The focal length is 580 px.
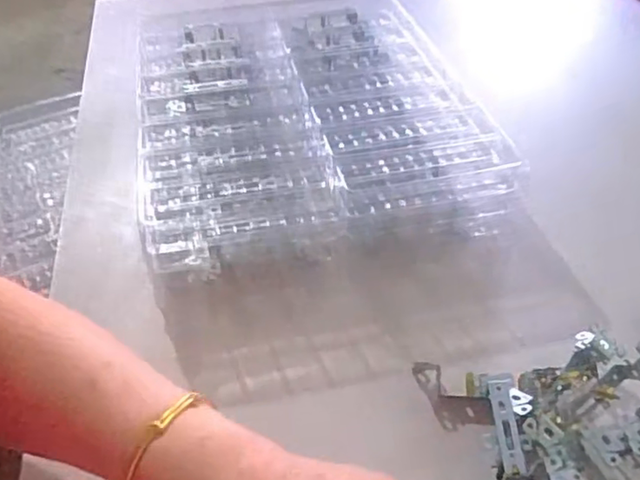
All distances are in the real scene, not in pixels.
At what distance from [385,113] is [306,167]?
135 mm

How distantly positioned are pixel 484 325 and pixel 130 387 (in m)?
0.302

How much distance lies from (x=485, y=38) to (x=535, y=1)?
122 mm

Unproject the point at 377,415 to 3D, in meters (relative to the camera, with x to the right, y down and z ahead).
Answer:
(0.044, 0.133, 0.434)

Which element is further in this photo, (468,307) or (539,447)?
(468,307)

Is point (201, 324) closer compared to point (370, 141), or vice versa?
point (201, 324)

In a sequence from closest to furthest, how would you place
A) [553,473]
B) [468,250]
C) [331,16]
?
[553,473] → [468,250] → [331,16]

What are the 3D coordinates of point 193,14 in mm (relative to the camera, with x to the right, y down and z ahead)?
(-169, -301, 789)

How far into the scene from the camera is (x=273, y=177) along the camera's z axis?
556mm

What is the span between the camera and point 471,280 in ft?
1.716

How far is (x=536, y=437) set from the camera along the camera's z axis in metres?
0.372

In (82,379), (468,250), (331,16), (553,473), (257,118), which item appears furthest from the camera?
(331,16)

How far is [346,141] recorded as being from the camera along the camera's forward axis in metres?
0.596

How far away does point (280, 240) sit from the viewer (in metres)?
0.514

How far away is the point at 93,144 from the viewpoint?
0.736 m

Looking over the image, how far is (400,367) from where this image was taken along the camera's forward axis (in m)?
0.444

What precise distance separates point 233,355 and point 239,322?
0.036m

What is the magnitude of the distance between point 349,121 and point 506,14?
0.743 m

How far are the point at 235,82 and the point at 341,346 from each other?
0.344 metres

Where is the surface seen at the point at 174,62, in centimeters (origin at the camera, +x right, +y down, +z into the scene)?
(-17.5, -21.3, 71.3)

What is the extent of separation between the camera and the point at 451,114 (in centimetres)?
61.3

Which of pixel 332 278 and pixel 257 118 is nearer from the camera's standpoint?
pixel 332 278

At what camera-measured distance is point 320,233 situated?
0.513 meters
